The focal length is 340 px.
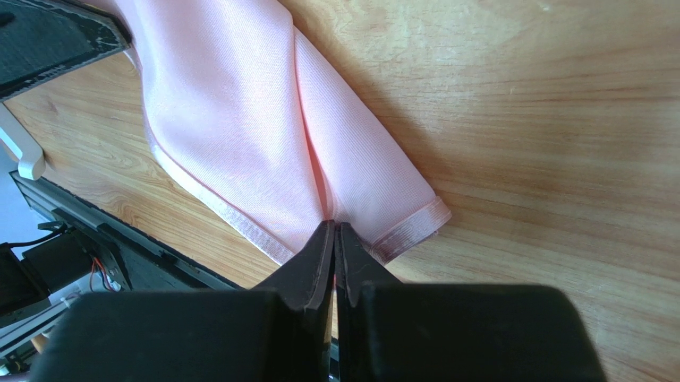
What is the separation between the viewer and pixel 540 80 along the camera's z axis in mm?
88

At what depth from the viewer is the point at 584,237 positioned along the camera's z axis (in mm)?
98

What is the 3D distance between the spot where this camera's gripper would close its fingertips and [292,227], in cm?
1.8

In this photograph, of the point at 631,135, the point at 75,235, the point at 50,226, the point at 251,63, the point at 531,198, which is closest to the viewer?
the point at 631,135

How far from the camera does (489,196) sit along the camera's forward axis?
10.9cm

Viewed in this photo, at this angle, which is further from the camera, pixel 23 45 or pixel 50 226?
pixel 50 226

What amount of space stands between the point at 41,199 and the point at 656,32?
749mm

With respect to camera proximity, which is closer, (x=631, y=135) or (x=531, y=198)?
(x=631, y=135)

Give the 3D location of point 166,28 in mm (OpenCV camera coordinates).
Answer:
(-71, -68, 142)

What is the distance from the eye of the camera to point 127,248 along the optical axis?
0.381 m

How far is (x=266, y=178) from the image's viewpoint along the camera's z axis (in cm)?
14.8

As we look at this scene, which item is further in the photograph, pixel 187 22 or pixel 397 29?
pixel 187 22

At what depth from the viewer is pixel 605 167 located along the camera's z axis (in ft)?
0.287

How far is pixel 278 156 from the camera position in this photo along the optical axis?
0.463ft

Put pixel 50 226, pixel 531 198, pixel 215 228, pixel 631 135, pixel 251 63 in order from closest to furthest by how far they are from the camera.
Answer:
pixel 631 135 < pixel 531 198 < pixel 251 63 < pixel 215 228 < pixel 50 226

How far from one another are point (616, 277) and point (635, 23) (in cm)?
6.8

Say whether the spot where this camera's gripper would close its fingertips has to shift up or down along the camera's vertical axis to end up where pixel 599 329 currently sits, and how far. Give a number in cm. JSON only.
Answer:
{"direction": "down", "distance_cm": 2.7}

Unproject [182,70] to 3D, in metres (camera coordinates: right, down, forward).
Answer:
(-0.067, -0.052, 0.148)

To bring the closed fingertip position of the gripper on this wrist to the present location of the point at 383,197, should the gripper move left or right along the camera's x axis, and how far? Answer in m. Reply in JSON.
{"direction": "right", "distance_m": 0.018}

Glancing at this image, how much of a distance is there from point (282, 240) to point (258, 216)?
0.051 ft

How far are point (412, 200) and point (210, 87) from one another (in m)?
0.097

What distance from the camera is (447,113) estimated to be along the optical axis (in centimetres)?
10.6

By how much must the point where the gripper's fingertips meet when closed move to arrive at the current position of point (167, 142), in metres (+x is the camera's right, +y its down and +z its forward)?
(-0.081, -0.040, 0.016)

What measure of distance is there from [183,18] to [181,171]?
69 mm

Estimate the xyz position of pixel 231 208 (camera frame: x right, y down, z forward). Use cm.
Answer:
(-4.9, 0.9, 16.2)

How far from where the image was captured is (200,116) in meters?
0.153

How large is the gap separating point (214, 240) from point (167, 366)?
8.99 inches
